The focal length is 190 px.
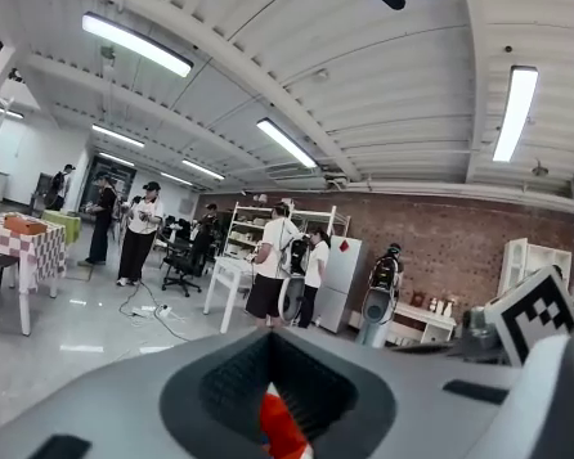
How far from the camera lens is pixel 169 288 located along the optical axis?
251.5cm

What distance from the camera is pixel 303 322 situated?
7.872ft

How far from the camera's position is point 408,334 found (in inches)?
95.97

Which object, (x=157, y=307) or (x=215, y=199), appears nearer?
(x=157, y=307)

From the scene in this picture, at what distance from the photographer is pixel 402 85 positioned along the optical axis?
4.911 feet

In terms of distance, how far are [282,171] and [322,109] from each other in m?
1.985

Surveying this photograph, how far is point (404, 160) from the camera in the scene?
2.710m

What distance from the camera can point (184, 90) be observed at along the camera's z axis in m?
2.127

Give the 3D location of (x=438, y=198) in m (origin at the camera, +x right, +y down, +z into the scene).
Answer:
(2.428, -0.496, 2.722)

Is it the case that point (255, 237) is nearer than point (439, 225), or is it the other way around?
point (439, 225)

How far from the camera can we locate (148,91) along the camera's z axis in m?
2.120

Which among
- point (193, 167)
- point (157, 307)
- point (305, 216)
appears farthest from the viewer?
point (193, 167)

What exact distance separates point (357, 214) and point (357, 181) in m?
0.625

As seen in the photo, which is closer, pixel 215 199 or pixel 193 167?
pixel 193 167

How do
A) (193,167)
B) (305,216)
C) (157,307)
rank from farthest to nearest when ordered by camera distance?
(193,167) > (305,216) > (157,307)

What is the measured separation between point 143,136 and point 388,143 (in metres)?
5.001

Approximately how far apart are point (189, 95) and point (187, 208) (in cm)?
331.8

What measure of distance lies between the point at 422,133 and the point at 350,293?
2380 millimetres

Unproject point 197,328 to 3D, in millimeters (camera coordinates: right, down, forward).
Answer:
(-929, 1055, 1782)

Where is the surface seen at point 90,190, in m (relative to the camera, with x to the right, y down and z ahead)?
(-5.304, -1.097, 3.742)

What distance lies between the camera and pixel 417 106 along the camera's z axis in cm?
167.4

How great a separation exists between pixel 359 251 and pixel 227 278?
6.181 ft

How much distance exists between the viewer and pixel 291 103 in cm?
205.2
